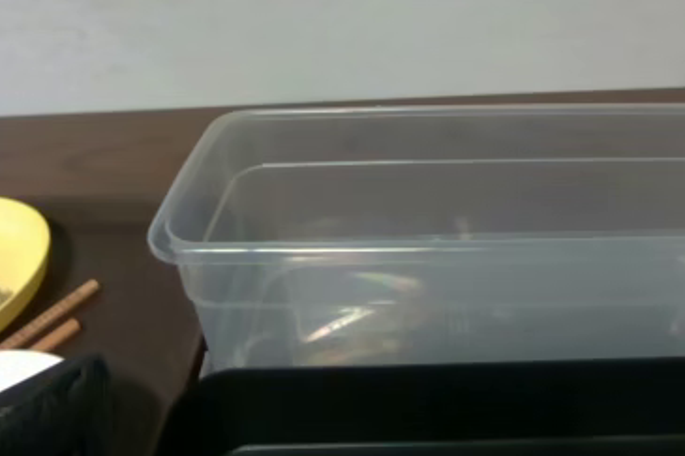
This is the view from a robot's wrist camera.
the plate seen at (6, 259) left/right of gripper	left
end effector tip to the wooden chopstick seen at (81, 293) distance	0.329m
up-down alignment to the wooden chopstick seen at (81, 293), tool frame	down 0.137m
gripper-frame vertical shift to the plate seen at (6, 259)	down 0.134m
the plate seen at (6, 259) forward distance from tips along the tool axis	0.260m
